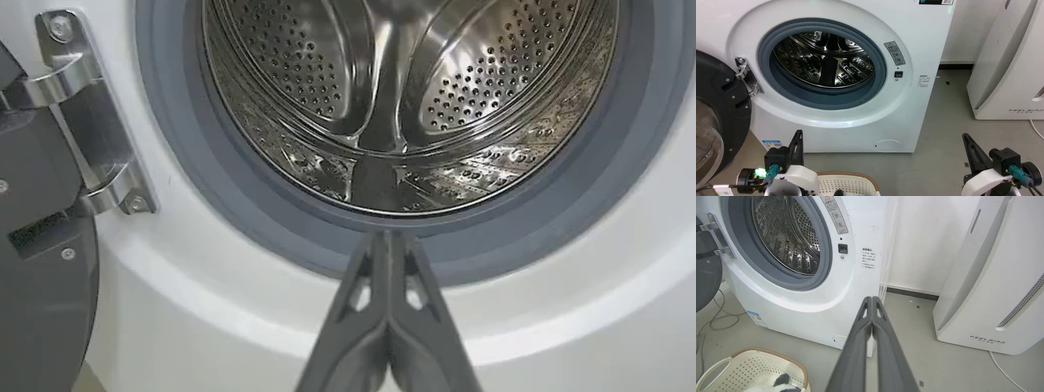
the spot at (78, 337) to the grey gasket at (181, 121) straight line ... 16.1 centimetres
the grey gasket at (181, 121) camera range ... 33.5 centimetres
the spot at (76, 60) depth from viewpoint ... 30.5 centimetres
